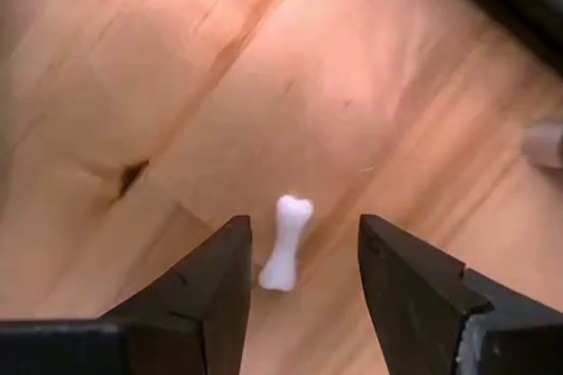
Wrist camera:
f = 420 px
the white bone located at [284, 242] camera range - 0.11 m
